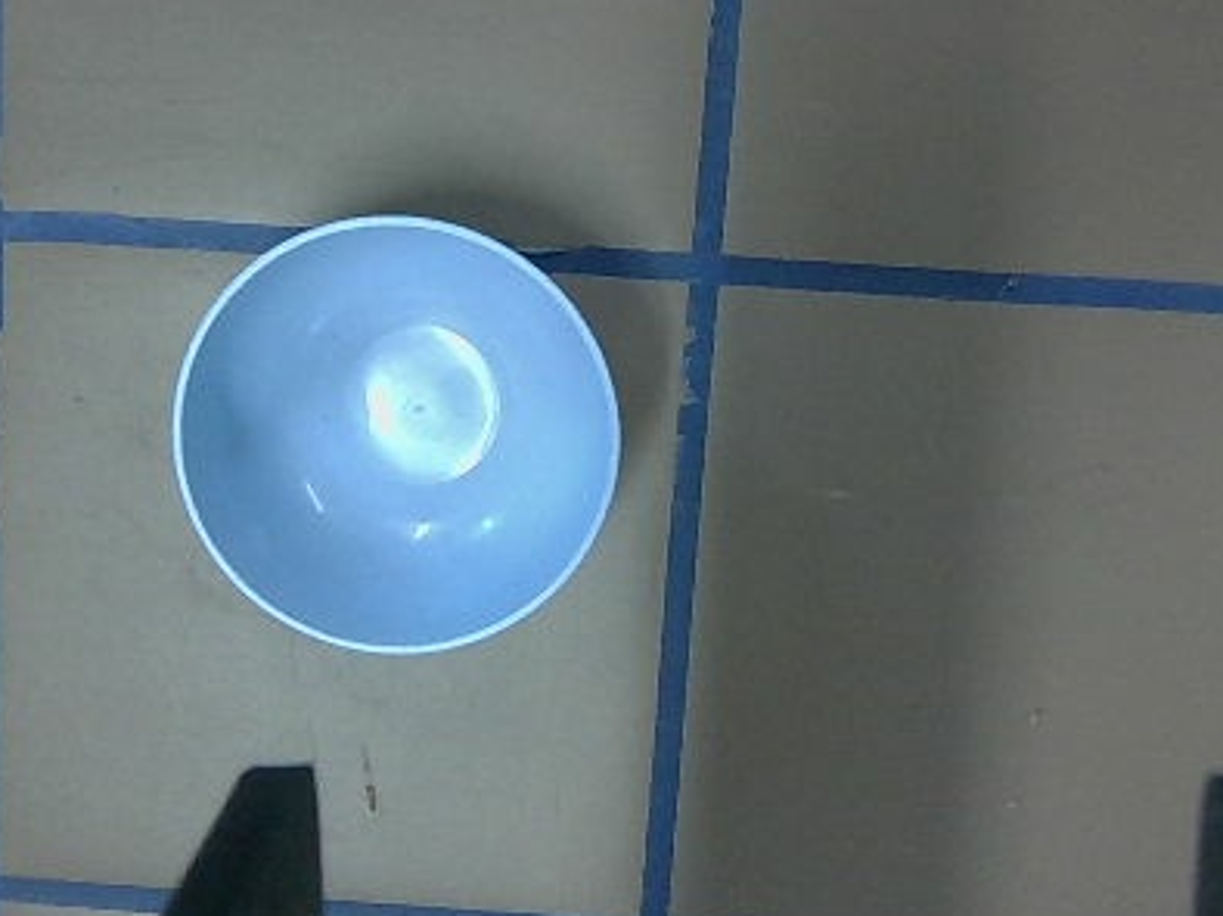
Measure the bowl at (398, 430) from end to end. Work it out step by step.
Real span ≈ 13.5 cm
Endpoints: (175, 434), (619, 434)
Apparent span = 619 - 175 = 444 px
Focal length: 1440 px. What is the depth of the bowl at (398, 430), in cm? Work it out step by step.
Distance = focal length * real span / apparent span = 1440 * 13.5 / 444 = 43.8 cm
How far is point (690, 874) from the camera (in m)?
0.511
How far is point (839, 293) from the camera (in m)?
0.478
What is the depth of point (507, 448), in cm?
47.8
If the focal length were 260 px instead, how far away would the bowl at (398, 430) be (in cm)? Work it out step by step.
Distance = focal length * real span / apparent span = 260 * 13.5 / 444 = 7.9 cm
